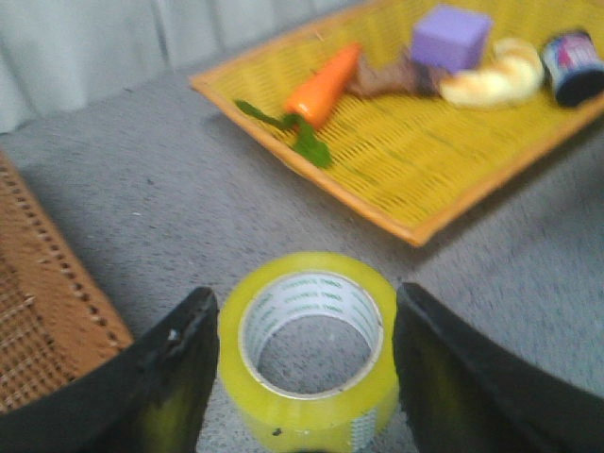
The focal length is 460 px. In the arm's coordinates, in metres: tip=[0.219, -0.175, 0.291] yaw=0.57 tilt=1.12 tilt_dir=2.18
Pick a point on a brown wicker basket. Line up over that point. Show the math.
Brown wicker basket: pixel (61, 329)
Going straight down, the gripper lands: below the picture
Offset right in the picture: about -0.161 m
Offset up in the picture: about 0.091 m
Picture right, in the arm's axes = (cos(yaw), sin(yaw)) = (cos(0.57), sin(0.57)) = (0.842, 0.540)
Picture up, in the arm's axes = (-sin(yaw), cos(yaw)) = (-0.540, 0.842)
Move = offset right * picture right + offset up * picture up = -0.161 * (0.842, 0.540) + 0.091 * (-0.540, 0.842) = (-0.185, -0.010) m
New position = tip + move = (0.219, -0.175) + (-0.185, -0.010) = (0.034, -0.185) m
Length of the move = sqrt((-0.185)^2 + (-0.010)^2) = 0.185 m
Lined up already (within 0.02 m)? 0.185 >= 0.02, so no
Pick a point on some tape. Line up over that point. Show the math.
Tape: pixel (305, 283)
Going straight down, the gripper lands: below the picture
Offset right in the picture: about -0.006 m
Offset up in the picture: about 0.115 m
Picture right, in the arm's axes = (cos(yaw), sin(yaw)) = (cos(0.57), sin(0.57)) = (0.842, 0.540)
Picture up, in the arm's axes = (-sin(yaw), cos(yaw)) = (-0.540, 0.842)
Move = offset right * picture right + offset up * picture up = -0.006 * (0.842, 0.540) + 0.115 * (-0.540, 0.842) = (-0.067, 0.094) m
New position = tip + move = (0.219, -0.175) + (-0.067, 0.094) = (0.152, -0.081) m
Length of the move = sqrt((-0.067)^2 + 0.094^2) = 0.115 m
Lined up already (within 0.02 m)? 0.115 >= 0.02, so no
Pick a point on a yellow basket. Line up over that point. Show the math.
Yellow basket: pixel (416, 160)
Going straight down, the gripper lands: below the picture
Offset right in the picture: about 0.093 m
Offset up in the picture: about 0.266 m
Picture right, in the arm's axes = (cos(yaw), sin(yaw)) = (cos(0.57), sin(0.57)) = (0.842, 0.540)
Picture up, in the arm's axes = (-sin(yaw), cos(yaw)) = (-0.540, 0.842)
Move = offset right * picture right + offset up * picture up = 0.093 * (0.842, 0.540) + 0.266 * (-0.540, 0.842) = (-0.065, 0.274) m
New position = tip + move = (0.219, -0.175) + (-0.065, 0.274) = (0.154, 0.099) m
Length of the move = sqrt((-0.065)^2 + 0.274^2) = 0.282 m
Lined up already (within 0.02 m)? 0.282 >= 0.02, so no
